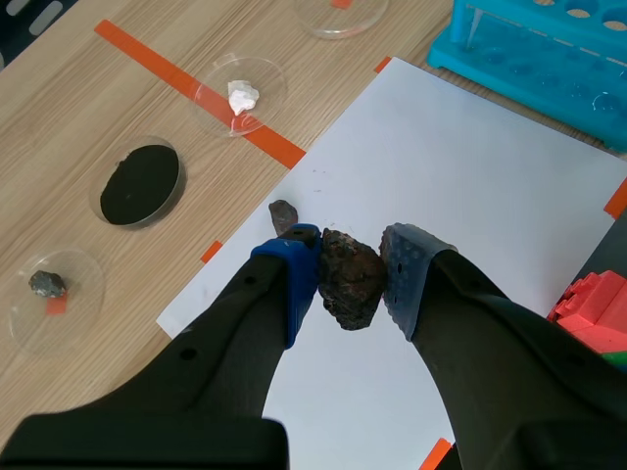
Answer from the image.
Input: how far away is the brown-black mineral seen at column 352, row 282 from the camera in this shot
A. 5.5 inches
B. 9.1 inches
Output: A. 5.5 inches
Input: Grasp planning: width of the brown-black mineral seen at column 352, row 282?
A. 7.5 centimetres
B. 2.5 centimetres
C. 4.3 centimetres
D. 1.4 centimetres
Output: B. 2.5 centimetres
